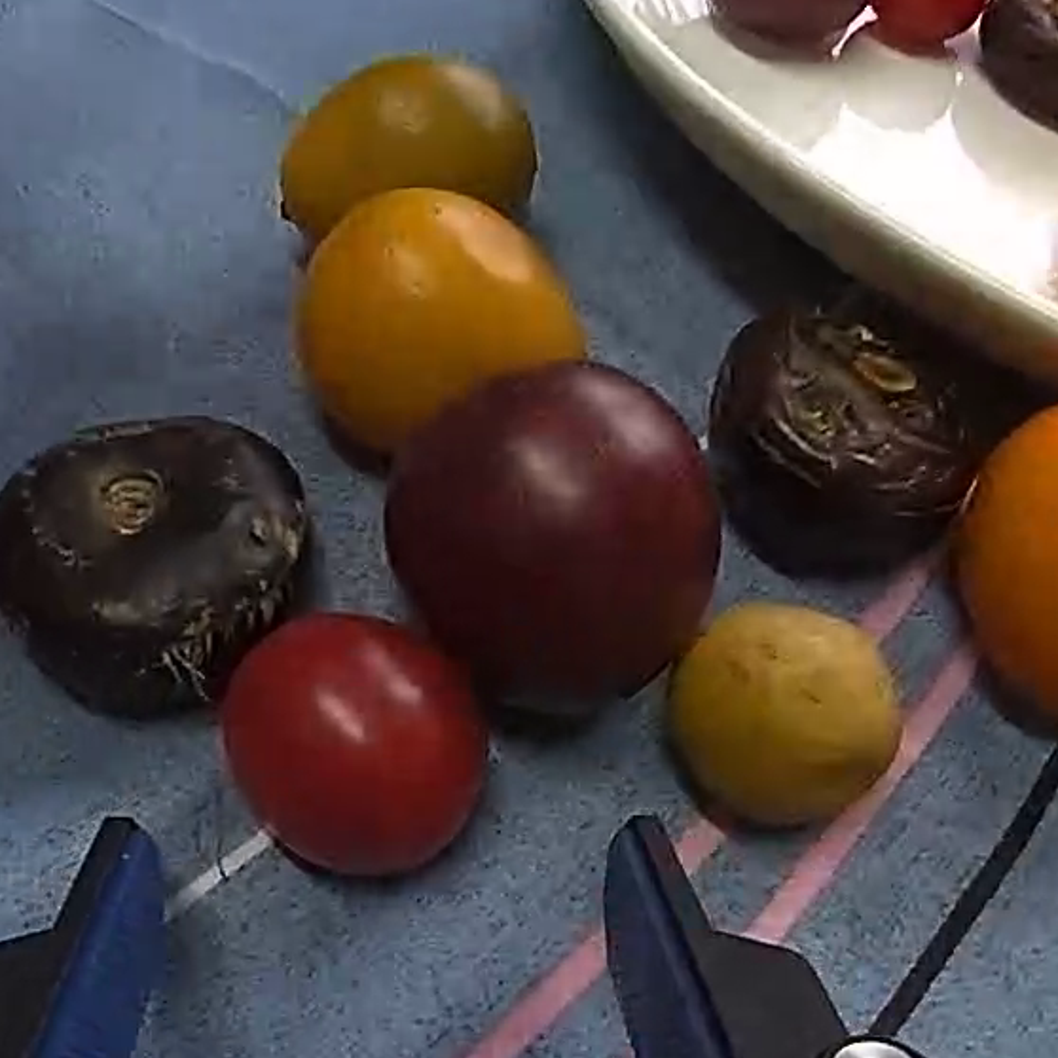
> Which direction of camera yaw, left or right, would bring the red tomato seen at x=357, y=740 closer to the middle of the image?
left
> If this photo were rotated 90 degrees counterclockwise, would the plum be above or below the red tomato seen at x=357, y=740?
above
> In top-left-origin pixel coordinates, would checking whether the y of the red tomato seen at x=357, y=740 exceeds the y of the plum return true?
yes
> If y coordinates were measured upward from the bottom edge of the photo, which of the plum or the red tomato seen at x=357, y=740 would have the larger y?
the plum
